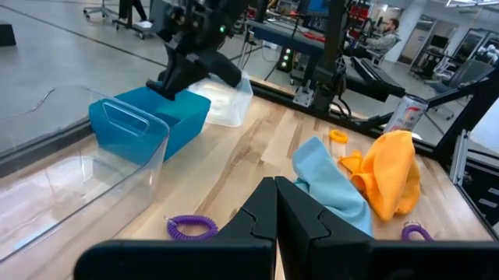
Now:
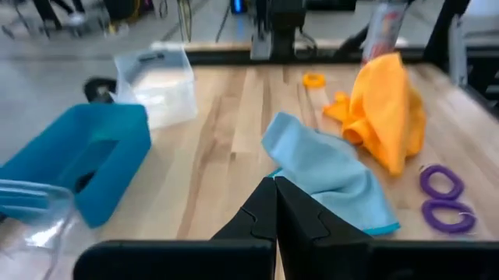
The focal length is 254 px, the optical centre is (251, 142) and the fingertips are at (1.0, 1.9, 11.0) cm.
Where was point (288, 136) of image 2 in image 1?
[314, 157]
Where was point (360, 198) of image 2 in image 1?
[353, 220]
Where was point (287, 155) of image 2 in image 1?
[308, 170]
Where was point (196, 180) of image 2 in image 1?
[229, 167]
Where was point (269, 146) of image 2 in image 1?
[297, 159]
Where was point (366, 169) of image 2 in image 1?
[364, 200]
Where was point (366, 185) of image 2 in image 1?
[360, 212]
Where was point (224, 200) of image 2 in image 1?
[247, 188]
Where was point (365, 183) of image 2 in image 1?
[360, 211]
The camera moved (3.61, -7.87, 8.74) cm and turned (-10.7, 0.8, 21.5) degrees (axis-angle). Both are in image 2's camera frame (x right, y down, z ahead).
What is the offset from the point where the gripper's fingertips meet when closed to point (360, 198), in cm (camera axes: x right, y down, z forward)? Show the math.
Match in image 1: (353, 220)
Lens distortion: small
Corrected for the turn = (353, 220) rotated by (10.7, -0.8, -21.5) degrees = (359, 131)
Shift in y = 131 - 198 = -67 px
Pixels from centre = 131 - 142 = -11 px
Depth = (focal length * move down - pixels from centre * move ahead) / shift = (254 * (-7.87) - (-11) * 8.74) / (-67) = (-1998.98 - (-96.14)) / (-67) = -1902.84 / (-67) = 28.4 cm
Right of the camera = (x - centre x) * depth / focal length = (360 - 251) * 28.4 / 254 = 12.2 cm
Down from the camera = (y - centre y) * depth / focal length = (198 - 142) * 28.4 / 254 = 6.3 cm
Offset = (right, down, depth) - fingertips = (12.2, 6.3, 28.4) - (1.0, 1.9, 11.0) = (11.2, 4.4, 17.4) cm
Would the fingertips close on that exact spot? no
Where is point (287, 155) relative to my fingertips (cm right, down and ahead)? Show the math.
Match in image 1: (308, 170)
Lens distortion: small
Corrected for the turn = (308, 170) rotated by (10.7, -0.8, -21.5) degrees = (302, 101)
Shift in y = 101 - 155 = -54 px
Pixels from centre = 101 - 142 = -41 px
Depth = (focal length * move down - pixels from centre * move ahead) / shift = (254 * (-7.87) - (-41) * 8.74) / (-54) = (-1998.98 - (-358.34)) / (-54) = -1640.64 / (-54) = 30.4 cm
Right of the camera = (x - centre x) * depth / focal length = (287 - 251) * 30.4 / 254 = 4.3 cm
Down from the camera = (y - centre y) * depth / focal length = (155 - 142) * 30.4 / 254 = 1.6 cm
Offset = (right, down, depth) - fingertips = (4.3, 1.6, 30.4) - (1.0, 1.9, 11.0) = (3.3, -0.3, 19.4) cm
Would the fingertips close on that exact spot? no
